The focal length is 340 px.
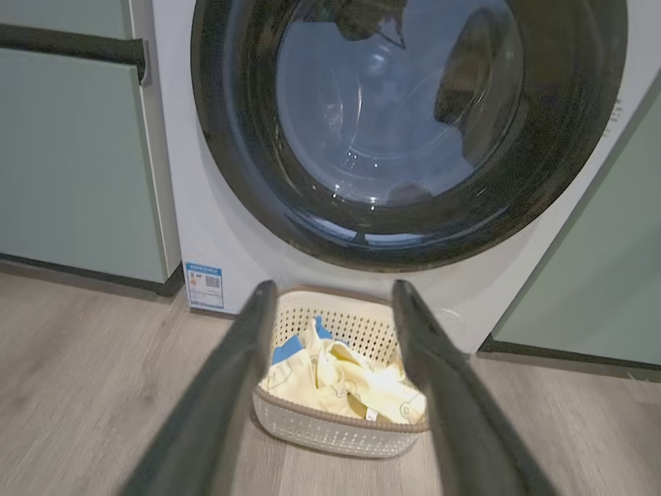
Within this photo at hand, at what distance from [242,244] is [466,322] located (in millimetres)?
437

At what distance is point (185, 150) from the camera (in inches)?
19.01

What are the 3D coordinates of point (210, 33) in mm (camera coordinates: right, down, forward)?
(-134, -238, 363)

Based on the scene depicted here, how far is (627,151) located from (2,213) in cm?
99.2

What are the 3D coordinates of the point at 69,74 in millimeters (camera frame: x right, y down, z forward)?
(-346, -229, 429)

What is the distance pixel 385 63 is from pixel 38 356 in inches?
29.73

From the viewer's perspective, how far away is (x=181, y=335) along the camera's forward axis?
0.670 m

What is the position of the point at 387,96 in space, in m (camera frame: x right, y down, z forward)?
(0.075, -0.200, 0.435)

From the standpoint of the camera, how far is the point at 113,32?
398 millimetres

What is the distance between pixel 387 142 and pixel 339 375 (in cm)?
34.9

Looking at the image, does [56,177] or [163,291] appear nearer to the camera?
[56,177]

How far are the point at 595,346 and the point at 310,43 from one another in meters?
0.759

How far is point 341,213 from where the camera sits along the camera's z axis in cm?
50.6

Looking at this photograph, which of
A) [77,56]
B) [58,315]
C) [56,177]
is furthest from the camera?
[58,315]

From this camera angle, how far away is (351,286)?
60.5 cm

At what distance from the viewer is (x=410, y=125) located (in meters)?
0.453

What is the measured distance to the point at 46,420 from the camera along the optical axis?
515 mm

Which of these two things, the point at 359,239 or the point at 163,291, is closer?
the point at 359,239

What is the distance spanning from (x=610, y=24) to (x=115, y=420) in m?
0.819

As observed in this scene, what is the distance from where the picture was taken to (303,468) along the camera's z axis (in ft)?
1.659

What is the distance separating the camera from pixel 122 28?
395 mm

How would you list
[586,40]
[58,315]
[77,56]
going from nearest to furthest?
[586,40]
[77,56]
[58,315]

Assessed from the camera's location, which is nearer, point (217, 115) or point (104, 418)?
point (217, 115)
